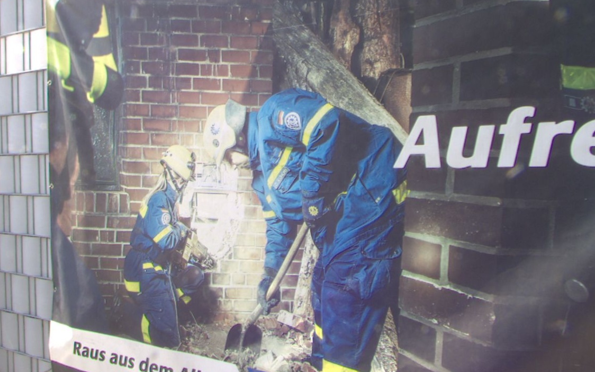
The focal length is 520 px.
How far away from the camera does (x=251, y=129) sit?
193 centimetres

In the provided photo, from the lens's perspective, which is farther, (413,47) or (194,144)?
(194,144)

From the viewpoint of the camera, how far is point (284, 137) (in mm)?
1859

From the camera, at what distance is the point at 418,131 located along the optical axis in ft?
5.17

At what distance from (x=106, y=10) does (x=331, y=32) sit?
117 centimetres

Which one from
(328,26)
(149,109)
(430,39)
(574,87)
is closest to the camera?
(574,87)

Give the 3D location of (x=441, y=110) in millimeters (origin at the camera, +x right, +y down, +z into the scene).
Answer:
(414, -215, 1585)

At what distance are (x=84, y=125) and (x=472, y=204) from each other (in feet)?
5.44

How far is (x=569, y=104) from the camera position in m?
1.47

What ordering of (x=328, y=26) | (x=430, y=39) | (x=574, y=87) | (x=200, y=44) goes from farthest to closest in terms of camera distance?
(x=200, y=44) > (x=328, y=26) > (x=430, y=39) > (x=574, y=87)

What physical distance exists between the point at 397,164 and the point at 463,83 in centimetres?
29

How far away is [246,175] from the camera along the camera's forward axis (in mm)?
1963

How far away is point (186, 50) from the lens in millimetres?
2039

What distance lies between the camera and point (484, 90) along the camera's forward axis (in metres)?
1.49

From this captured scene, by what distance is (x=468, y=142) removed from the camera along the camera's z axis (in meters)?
1.53

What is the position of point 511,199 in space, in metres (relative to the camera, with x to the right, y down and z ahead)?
(0.61, 0.04, 1.60)

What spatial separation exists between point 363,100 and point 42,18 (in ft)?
5.72

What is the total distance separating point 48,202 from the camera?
245 centimetres

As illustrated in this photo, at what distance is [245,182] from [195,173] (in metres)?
0.24

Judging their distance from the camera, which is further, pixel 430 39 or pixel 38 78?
pixel 38 78

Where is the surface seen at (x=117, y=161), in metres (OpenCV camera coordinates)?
(-0.79, -0.10, 2.21)

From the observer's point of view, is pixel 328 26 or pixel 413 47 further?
pixel 328 26

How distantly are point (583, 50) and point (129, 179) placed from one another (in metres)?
1.68
